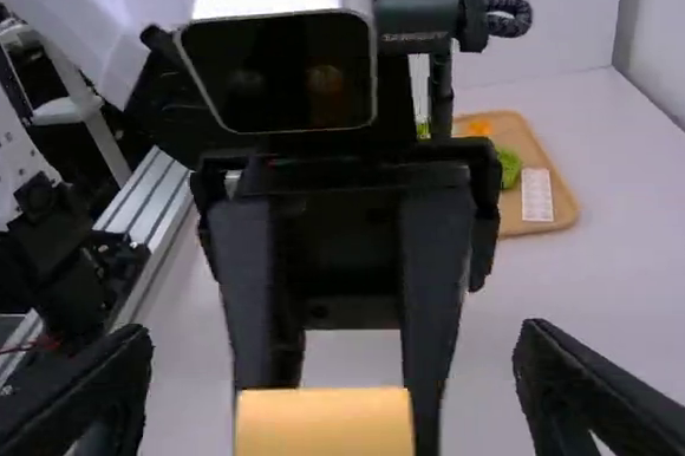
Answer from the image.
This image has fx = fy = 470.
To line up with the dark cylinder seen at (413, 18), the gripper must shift right.
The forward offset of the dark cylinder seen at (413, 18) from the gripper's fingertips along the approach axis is 5 cm.
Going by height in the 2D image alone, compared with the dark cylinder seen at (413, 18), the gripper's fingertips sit lower.
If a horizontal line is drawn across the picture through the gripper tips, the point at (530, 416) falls below it.
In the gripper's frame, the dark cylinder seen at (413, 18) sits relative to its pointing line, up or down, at 6 cm up.
